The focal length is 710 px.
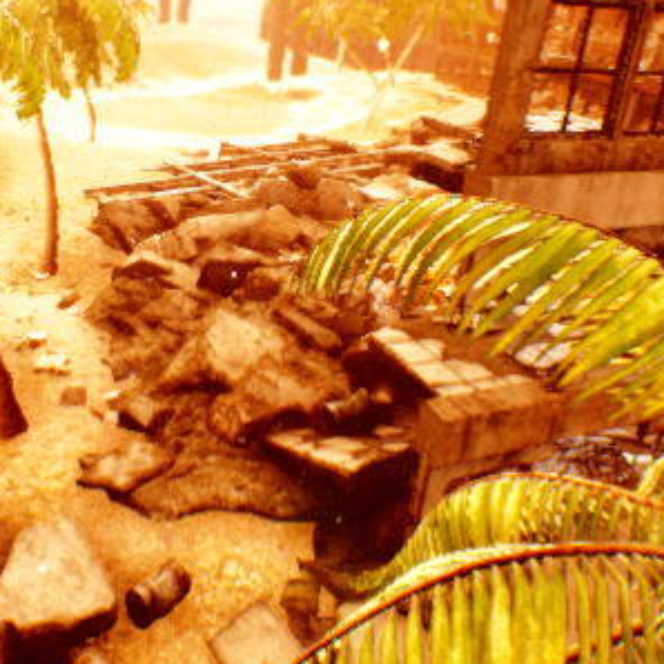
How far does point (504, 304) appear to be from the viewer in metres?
3.21

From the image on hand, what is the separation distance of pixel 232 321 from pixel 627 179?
350 inches

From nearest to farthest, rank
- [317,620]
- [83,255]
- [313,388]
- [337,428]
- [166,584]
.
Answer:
1. [166,584]
2. [317,620]
3. [337,428]
4. [313,388]
5. [83,255]

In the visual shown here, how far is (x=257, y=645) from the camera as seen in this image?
10683 mm

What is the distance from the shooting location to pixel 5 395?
1318 centimetres

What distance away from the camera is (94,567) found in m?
10.7

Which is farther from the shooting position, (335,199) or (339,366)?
(335,199)

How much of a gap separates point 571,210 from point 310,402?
7.42 metres

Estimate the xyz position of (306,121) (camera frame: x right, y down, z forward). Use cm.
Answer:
(-221, -1778, 5803)

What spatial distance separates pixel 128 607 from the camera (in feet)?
35.2

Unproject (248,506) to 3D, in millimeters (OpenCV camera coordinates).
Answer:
(-1549, 2888, 13061)

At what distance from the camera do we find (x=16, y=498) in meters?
12.3

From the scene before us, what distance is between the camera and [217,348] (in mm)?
15045

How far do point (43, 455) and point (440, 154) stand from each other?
915 centimetres

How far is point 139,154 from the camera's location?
113 feet

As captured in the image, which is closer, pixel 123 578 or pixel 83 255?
pixel 123 578

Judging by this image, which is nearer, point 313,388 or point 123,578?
point 123,578

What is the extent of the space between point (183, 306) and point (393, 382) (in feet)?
18.2

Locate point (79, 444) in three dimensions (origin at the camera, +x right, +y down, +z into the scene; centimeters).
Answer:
(-481, 205, 1347)

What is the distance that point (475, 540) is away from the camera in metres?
5.03

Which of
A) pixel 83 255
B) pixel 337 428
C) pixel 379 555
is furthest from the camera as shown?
pixel 83 255

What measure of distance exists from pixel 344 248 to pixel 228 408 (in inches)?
437

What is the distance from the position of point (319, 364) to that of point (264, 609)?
5557 millimetres
